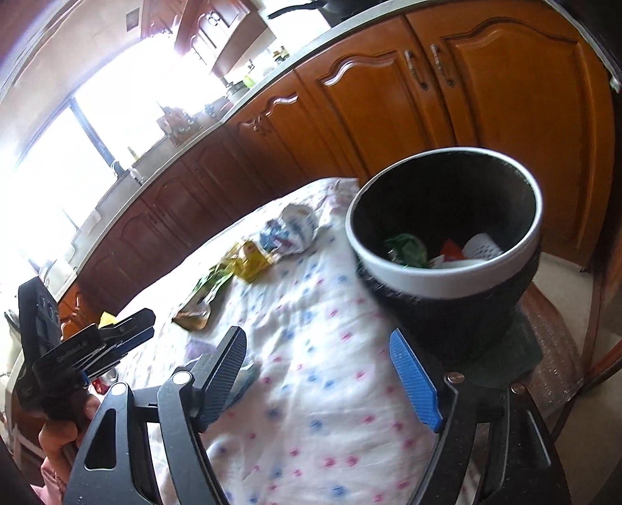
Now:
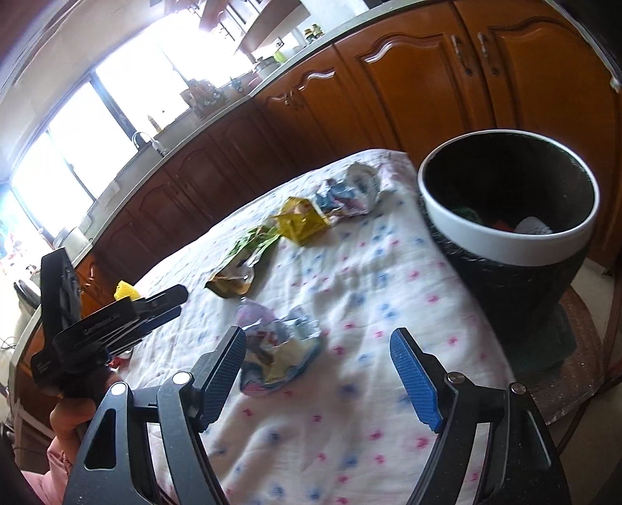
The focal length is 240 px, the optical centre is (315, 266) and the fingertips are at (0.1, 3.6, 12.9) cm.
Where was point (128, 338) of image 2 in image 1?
[101, 363]
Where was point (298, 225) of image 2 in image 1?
[242, 266]
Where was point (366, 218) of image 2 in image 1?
[301, 256]
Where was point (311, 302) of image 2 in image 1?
[251, 336]
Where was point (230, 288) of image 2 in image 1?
[191, 323]
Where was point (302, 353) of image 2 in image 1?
[240, 381]
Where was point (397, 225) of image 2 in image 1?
[325, 263]
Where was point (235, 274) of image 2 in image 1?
[195, 311]
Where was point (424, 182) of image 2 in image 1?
[351, 219]
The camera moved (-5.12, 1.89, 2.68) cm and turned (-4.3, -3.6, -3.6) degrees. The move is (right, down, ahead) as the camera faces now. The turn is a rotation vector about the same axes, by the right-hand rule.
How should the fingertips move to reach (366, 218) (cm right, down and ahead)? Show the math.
Match in image 1: (301, 256)
Lens distortion: small
Without the rotation = (301, 256) rotated by (4.3, 3.6, 3.6) degrees = (317, 238)
Shift in x = 317 - 366 = -49 px
Pixels from centre = 317 - 315 = 2 px
Depth = (focal length * move right - pixels from centre * move ahead) / shift = (240 * (-5.12) - 2 * 2.68) / (-49) = (-1228.8 - 5.36) / (-49) = -1234.16 / (-49) = 25.2 cm
Right of the camera = (x - centre x) * depth / focal length = (366 - 315) * 25.2 / 240 = 5.4 cm
Down from the camera = (y - centre y) * depth / focal length = (218 - 266) * 25.2 / 240 = -5.0 cm
Offset = (right, down, depth) - fingertips = (5.4, -5.0, 25.2) - (0.1, 3.6, 12.9) = (5.3, -8.6, 12.3) cm
Between the fingers? no
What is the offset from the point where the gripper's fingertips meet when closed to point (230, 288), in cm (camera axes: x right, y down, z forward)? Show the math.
Match in image 1: (191, 323)
Lens distortion: too large to triangulate
Depth by eye ~ 27.7 cm
Right of the camera ~ -10.3 cm
Down from the camera ~ 2.6 cm
Offset = (right, down, depth) - fingertips = (-10.3, 2.6, 27.7) - (0.1, 3.6, 12.9) = (-10.4, -1.0, 14.8) cm
Between the fingers? no
